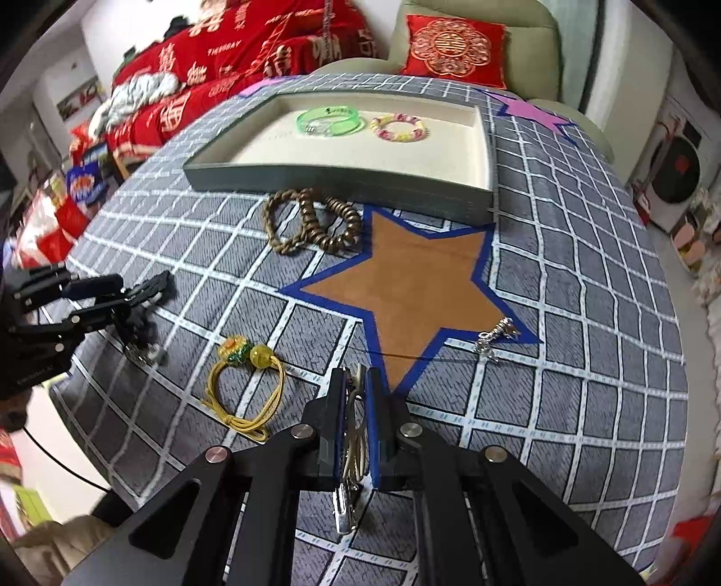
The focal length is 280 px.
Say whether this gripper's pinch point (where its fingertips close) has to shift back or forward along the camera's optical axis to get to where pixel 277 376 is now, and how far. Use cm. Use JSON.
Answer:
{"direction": "forward", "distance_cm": 2.0}

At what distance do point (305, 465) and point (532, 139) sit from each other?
1.435 feet

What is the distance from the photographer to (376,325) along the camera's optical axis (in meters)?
0.159

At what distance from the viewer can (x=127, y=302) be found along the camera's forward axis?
0.547 feet

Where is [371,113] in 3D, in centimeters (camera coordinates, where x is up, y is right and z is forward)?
(25.9, 2.5, 30.3)

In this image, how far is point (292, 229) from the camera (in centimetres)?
20.2

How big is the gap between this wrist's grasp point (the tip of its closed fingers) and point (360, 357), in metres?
0.023

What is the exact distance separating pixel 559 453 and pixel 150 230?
391 millimetres

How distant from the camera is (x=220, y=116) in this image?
38.2 cm

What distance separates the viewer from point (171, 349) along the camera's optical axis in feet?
0.525

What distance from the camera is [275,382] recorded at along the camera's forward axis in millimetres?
147

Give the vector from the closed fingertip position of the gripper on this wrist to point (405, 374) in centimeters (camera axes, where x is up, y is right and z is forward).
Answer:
(0.1, 2.7, 1.4)

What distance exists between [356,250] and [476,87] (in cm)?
52.9

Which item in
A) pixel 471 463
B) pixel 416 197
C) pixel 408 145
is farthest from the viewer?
pixel 408 145

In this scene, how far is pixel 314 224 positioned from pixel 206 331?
10.3 cm

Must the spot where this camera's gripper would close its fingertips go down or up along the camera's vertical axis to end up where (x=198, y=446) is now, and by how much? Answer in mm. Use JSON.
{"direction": "down", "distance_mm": 44}

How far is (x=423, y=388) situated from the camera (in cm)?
13.9

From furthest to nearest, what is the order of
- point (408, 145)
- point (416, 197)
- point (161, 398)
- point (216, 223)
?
point (408, 145), point (216, 223), point (416, 197), point (161, 398)

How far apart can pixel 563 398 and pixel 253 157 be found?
356 millimetres

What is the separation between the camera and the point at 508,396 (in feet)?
0.431

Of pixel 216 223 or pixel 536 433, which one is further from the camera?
pixel 216 223

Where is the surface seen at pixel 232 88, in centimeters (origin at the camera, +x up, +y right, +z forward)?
(99.3, -54.3, 86.6)

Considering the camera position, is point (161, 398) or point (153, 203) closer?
point (161, 398)

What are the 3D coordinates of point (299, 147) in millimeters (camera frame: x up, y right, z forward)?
(175, -58, 262)

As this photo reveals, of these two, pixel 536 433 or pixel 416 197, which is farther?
pixel 416 197

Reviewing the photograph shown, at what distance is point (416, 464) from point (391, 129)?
12.74 inches

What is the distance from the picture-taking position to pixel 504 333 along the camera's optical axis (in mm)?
148
